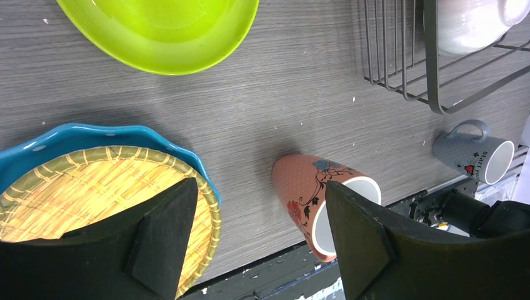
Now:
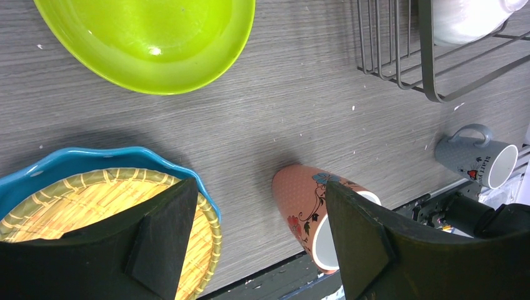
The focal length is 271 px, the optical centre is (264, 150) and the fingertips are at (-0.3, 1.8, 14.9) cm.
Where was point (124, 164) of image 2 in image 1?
[126, 142]
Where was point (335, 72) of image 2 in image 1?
[336, 62]
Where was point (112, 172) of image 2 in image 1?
[114, 149]
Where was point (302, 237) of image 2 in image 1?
[302, 221]
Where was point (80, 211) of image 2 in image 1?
[81, 189]
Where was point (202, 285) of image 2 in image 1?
[200, 270]
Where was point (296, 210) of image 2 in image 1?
[296, 195]
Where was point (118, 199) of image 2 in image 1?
[119, 178]
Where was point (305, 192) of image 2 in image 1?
[305, 178]
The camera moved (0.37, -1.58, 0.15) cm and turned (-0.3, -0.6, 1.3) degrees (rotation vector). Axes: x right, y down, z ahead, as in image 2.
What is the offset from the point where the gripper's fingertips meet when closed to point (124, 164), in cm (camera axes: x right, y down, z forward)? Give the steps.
Match in image 1: (126, 142)
Lens distortion: small
Corrected for the turn = (126, 142) rotated by (0.3, 0.6, -1.3) degrees = (129, 144)
Parallax in y = 144 - 164 = -20 px
Pixels from centre = 144 - 150 = -6 px
Depth = (focal length × move down - pixels from centre × move ahead) / parallax = (271 × (-1.58) - (-6) × 0.15) / (-20) = (-428.18 - (-0.9)) / (-20) = -427.28 / (-20) = 21.4 cm
Right of the camera = (x - centre x) × depth / focal length = (124 - 264) × 21.4 / 271 = -11.1 cm
Down from the camera = (y - centre y) × depth / focal length = (164 - 150) × 21.4 / 271 = 1.1 cm
From the fingertips = (right, down, depth) - fingertips = (-11.1, 1.1, 21.4) - (-0.3, 1.8, 14.9) = (-10.8, -0.7, 6.5) cm
Between the fingers? no
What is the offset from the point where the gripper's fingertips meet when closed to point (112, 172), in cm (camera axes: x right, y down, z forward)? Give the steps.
Match in image 1: (114, 149)
Lens distortion: small
Corrected for the turn = (114, 149) rotated by (0.3, 0.6, -1.3) degrees = (118, 151)
Parallax in y = 151 - 172 = -21 px
Pixels from centre = 151 - 150 = 1 px
Depth = (focal length × move down - pixels from centre × move ahead) / parallax = (271 × (-1.58) - 1 × 0.15) / (-21) = (-428.18 - 0.15) / (-21) = -428.33 / (-21) = 20.4 cm
Right of the camera ≈ -11.6 cm
Down from the camera ≈ 1.6 cm
From the fingertips = (right, down, depth) - fingertips = (-11.6, 1.6, 20.4) - (-0.3, 1.8, 14.9) = (-11.3, -0.2, 5.5) cm
Between the fingers? no
